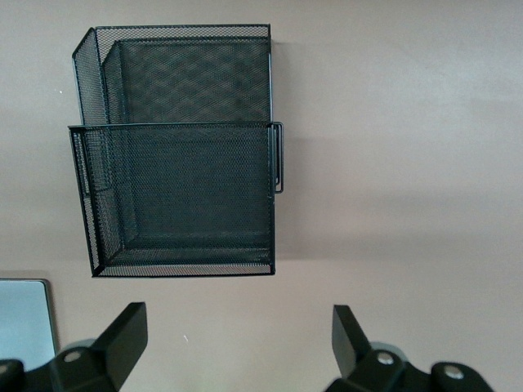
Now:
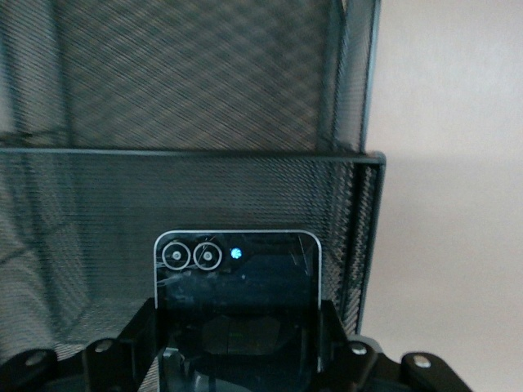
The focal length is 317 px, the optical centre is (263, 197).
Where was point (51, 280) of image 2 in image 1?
[118, 210]
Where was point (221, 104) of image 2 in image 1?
[211, 108]
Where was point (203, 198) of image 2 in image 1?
[203, 164]
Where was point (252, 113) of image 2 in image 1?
[229, 113]
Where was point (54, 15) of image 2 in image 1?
[120, 66]
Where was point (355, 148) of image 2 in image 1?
[270, 121]
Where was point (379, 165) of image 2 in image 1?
[277, 126]
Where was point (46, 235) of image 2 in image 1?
[116, 184]
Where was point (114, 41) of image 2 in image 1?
[151, 77]
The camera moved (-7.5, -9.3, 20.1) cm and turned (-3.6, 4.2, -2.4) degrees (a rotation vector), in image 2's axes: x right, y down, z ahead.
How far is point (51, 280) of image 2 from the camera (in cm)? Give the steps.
Same point in image 1: (118, 210)
Lens distortion: small
Corrected for the turn = (118, 210) rotated by (3.6, -4.2, 2.4) degrees = (89, 183)
Shift in y = 183 - 280 = -97 px
Pixels from centre = 183 - 197 = -14 px
Depth = (focal length × move down - pixels from centre × move ahead) / shift = (317 × (-9.3) - (-14) × 20.1) / (-97) = (-2948.1 - (-281.4)) / (-97) = -2666.7 / (-97) = 27.5 cm
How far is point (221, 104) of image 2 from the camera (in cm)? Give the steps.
Same point in image 1: (211, 108)
Lens distortion: small
Corrected for the turn = (211, 108) rotated by (3.6, -4.2, 2.4) degrees = (190, 82)
Shift in x = 190 - 221 = -31 px
Pixels from centre = 190 - 263 = -73 px
Depth = (focal length × move right - pixels from centre × move ahead) / shift = (317 × (-7.5) - (-73) × 20.1) / (-31) = (-2377.5 - (-1467.3)) / (-31) = -910.2 / (-31) = 29.4 cm
